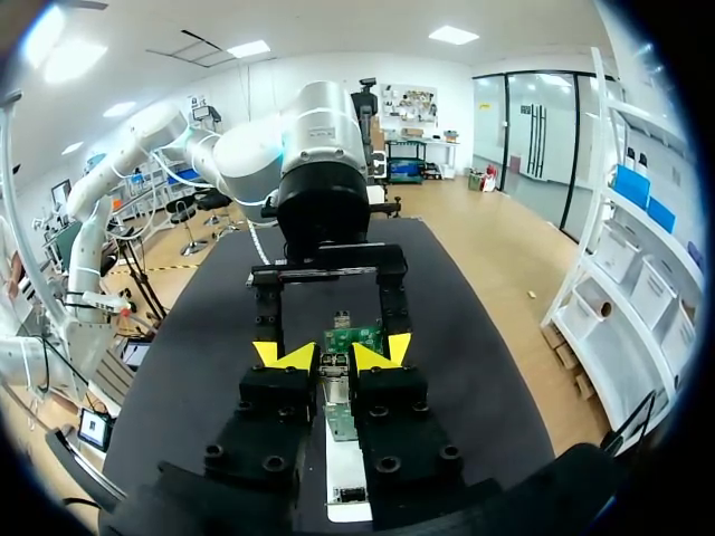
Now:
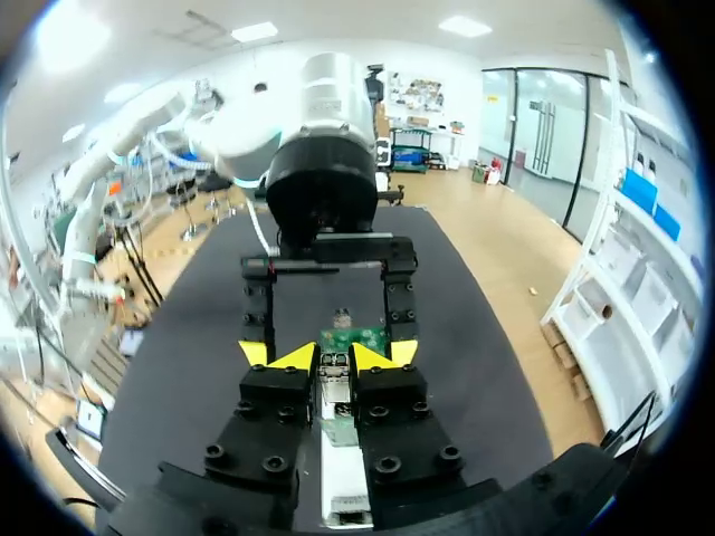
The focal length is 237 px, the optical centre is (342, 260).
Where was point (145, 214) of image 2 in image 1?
[147, 230]
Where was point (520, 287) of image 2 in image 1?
[519, 292]
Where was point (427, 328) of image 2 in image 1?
[424, 332]
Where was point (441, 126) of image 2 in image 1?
[436, 136]
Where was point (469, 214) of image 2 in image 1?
[466, 223]
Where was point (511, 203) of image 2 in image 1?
[507, 209]
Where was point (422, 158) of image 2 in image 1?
[418, 168]
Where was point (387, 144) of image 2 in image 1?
[382, 157]
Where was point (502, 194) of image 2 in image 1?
[498, 201]
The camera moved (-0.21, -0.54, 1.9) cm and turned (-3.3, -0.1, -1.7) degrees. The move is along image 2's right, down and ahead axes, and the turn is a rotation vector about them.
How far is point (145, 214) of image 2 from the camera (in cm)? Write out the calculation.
Match in image 1: (147, 230)
Lens distortion: too large to triangulate
Depth ≈ 289.1 cm
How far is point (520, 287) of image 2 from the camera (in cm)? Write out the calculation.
Match in image 1: (519, 292)
Lens distortion: too large to triangulate
Depth ≈ 140.0 cm
